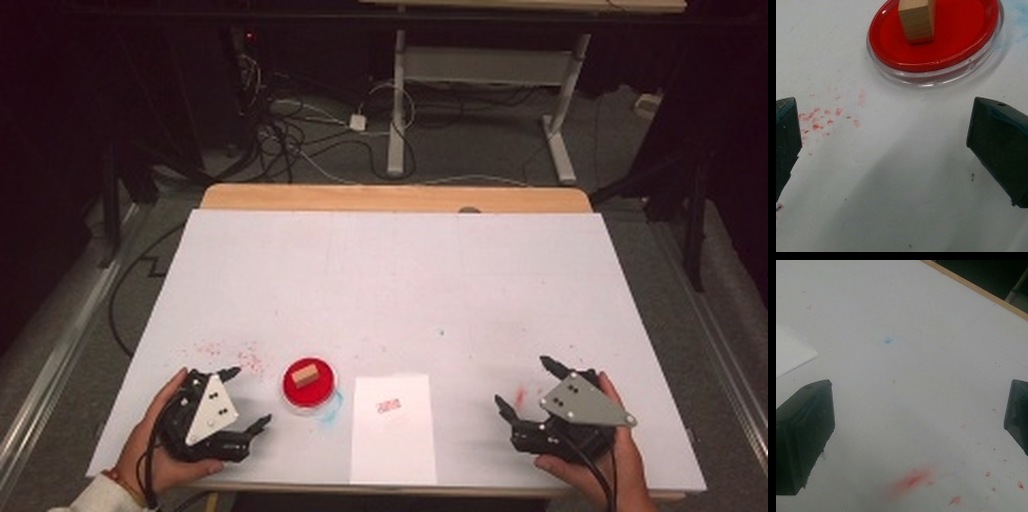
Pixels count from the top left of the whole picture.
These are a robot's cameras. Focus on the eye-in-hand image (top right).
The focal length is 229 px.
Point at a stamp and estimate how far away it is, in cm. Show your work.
Pixel: (917, 19)
Edge pixels: (901, 22), (934, 22)
Size in the image = 934 - 901 = 33 px
Actual size: about 1.7 cm
Distance = focal length * actual size / size in the image = 229 * 1.7 / 33 = 11.8 cm
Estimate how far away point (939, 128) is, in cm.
11.8
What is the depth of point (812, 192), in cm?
12.6
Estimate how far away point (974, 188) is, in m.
0.100
